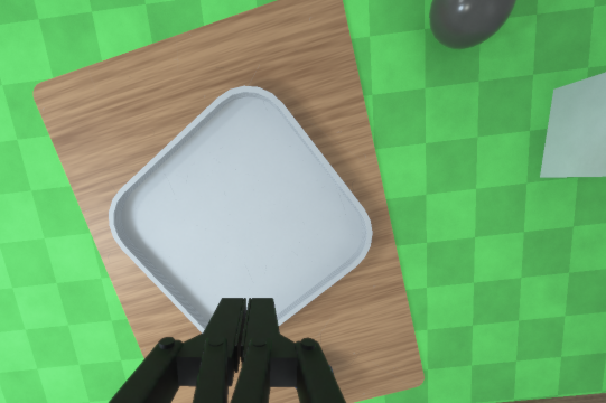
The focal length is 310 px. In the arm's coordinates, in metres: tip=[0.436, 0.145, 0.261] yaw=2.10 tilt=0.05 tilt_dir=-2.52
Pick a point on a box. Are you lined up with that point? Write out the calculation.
Box: at (589, 128)
Where the gripper would land: (262, 232)
Offset right in the image ≈ 0.294 m
Offset up in the image ≈ 0.102 m
Image right, in the arm's axes = (cos(yaw), sin(yaw)) = (cos(2.10), sin(2.10)) = (-0.505, 0.863)
Image up, in the arm's axes = (-sin(yaw), cos(yaw)) = (-0.863, -0.505)
Move = offset right × image right + offset up × image up = 0.294 × (-0.505, 0.863) + 0.102 × (-0.863, -0.505) = (-0.236, 0.202) m
Target = tip + move = (0.436, 0.145) + (-0.236, 0.202) = (0.200, 0.347) m
Length of the move = √((-0.236)² + 0.202²) = 0.311 m
Lined up (within 0.02 m)? 0.311 ≥ 0.02, so no
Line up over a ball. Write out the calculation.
Ball: at (471, 10)
Where the gripper would land: (262, 232)
Offset right in the image ≈ 0.169 m
Offset up in the image ≈ 0.188 m
Image right, in the arm's axes = (cos(yaw), sin(yaw)) = (cos(2.10), sin(2.10)) = (-0.505, 0.863)
Image up, in the arm's axes = (-sin(yaw), cos(yaw)) = (-0.863, -0.505)
Move = offset right × image right + offset up × image up = 0.169 × (-0.505, 0.863) + 0.188 × (-0.863, -0.505) = (-0.248, 0.051) m
Target = tip + move = (0.436, 0.145) + (-0.248, 0.051) = (0.188, 0.196) m
Length of the move = √((-0.248)² + 0.051²) = 0.253 m
Lined up to begin with (within 0.02 m)? 0.253 ≥ 0.02, so no
